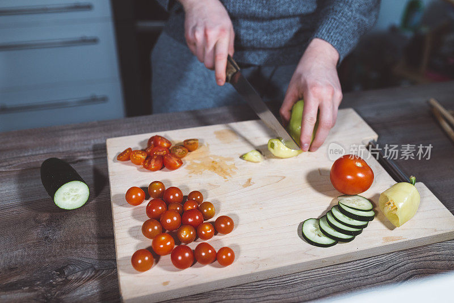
Between the yellow pepper half and the kitchen knife, which is further from where the shot was taken? Format: JSON
=> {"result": "kitchen knife"}
For this image, determine the depth of the cucumber slice seen at (x=341, y=226). I need it in millimeters. Format: JSON
=> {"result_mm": 706}
Compared with pixel (x=167, y=0), is pixel (x=147, y=211) farther from the camera? Format: JSON
=> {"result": false}
How far away does pixel (x=122, y=180) sit from the point where this was shot in millimeters? Format: JSON
=> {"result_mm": 810}
Camera distance of pixel (x=197, y=221) in millimeters? Format: JSON
=> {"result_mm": 713}
Roughly how far is the cucumber slice seen at (x=341, y=226) from the yellow pepper half seen at (x=400, y=202) in the actual scene in millimeters? Format: JSON
=> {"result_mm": 90}
